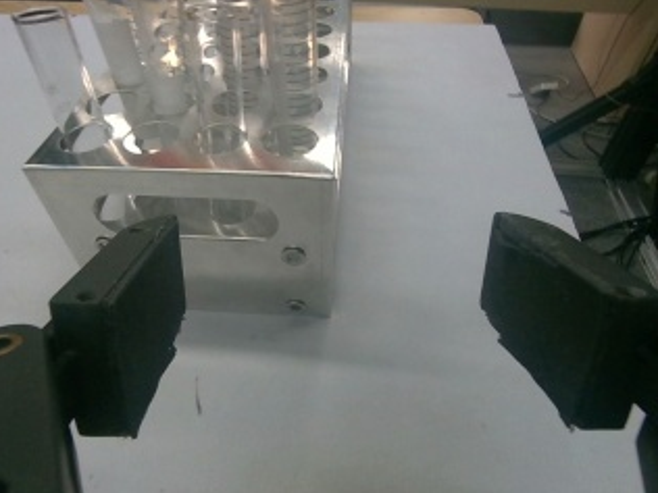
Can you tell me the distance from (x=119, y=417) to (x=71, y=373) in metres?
0.01

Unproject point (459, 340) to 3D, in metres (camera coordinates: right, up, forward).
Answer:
(0.052, -0.037, 0.184)

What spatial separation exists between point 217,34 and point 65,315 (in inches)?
5.01

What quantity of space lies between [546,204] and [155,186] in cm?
19.6

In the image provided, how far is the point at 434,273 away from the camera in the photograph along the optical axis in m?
0.21

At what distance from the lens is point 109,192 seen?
0.15m

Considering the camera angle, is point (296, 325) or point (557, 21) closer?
point (296, 325)

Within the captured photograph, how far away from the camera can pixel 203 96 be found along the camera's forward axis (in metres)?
0.16

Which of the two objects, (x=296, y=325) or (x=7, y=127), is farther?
(x=7, y=127)

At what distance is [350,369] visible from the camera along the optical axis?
6.80 inches

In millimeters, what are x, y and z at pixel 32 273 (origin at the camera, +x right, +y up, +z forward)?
(-139, -13, 203)

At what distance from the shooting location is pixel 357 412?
161 millimetres

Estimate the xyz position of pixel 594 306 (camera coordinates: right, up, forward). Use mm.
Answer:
(42, -10, 73)

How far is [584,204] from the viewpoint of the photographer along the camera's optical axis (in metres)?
1.31

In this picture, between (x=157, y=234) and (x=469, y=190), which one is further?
(x=469, y=190)

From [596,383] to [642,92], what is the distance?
4.609 ft

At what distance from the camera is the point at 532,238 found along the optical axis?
89 mm

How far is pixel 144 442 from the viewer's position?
0.15 m

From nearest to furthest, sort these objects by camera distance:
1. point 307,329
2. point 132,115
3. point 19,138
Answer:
point 132,115, point 307,329, point 19,138

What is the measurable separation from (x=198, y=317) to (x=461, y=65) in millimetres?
287

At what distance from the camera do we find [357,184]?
0.25 metres

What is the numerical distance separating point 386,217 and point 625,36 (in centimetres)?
164.7

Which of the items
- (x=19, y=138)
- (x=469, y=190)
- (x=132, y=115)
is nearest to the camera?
(x=132, y=115)
